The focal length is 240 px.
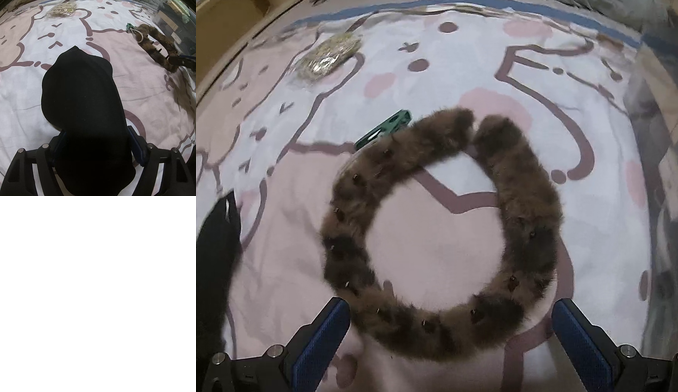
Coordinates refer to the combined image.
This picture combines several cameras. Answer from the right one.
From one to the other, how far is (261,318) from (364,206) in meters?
0.14

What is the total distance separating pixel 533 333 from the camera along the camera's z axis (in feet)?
0.38

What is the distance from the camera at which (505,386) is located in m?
0.10

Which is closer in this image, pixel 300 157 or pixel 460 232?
pixel 460 232

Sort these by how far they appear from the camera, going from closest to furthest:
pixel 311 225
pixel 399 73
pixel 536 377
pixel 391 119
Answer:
pixel 536 377, pixel 311 225, pixel 391 119, pixel 399 73

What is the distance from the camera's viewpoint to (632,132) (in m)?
0.17

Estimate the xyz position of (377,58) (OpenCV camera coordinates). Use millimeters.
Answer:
(-73, -170, 249)

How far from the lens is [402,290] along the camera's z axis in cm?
13.8

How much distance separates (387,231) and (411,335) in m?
0.07

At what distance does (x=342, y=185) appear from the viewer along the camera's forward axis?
0.15m

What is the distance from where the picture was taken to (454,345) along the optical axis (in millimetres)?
110

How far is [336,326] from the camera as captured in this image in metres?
0.09

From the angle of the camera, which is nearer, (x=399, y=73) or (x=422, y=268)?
(x=422, y=268)

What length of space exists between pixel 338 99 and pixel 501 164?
0.620ft

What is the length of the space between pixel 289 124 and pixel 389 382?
273 millimetres

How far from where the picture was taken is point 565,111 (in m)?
0.18

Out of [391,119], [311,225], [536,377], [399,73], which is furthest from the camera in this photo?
[399,73]

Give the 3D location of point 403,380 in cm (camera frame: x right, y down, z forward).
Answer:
(-2.3, 11.0, 11.2)

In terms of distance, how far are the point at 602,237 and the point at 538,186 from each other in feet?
0.21

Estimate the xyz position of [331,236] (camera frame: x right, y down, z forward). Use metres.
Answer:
(-0.066, 0.023, 0.137)

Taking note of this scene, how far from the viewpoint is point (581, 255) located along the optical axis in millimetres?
130

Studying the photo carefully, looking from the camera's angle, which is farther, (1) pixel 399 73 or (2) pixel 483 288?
(1) pixel 399 73

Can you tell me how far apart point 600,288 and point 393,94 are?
233 mm
